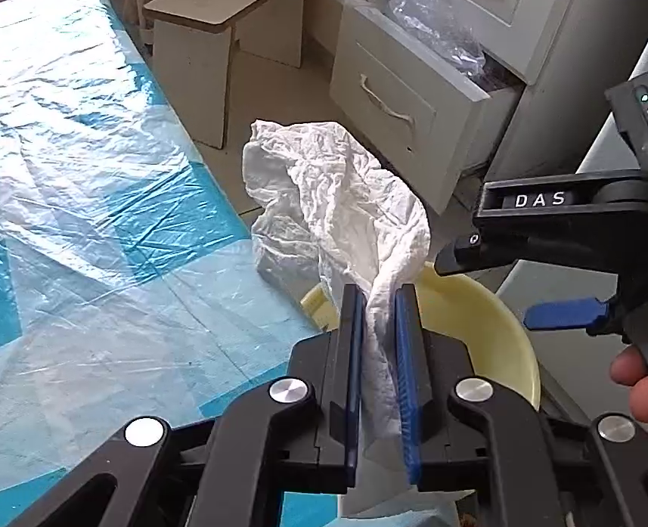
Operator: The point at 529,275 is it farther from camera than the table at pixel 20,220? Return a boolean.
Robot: true
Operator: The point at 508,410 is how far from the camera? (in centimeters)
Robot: 7.4 centimeters
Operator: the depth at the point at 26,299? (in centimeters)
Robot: 16.5 centimeters
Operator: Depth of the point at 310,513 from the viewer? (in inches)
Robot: 5.2 inches
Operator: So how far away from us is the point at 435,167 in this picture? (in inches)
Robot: 25.2 inches
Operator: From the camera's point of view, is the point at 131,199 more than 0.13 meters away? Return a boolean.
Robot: true
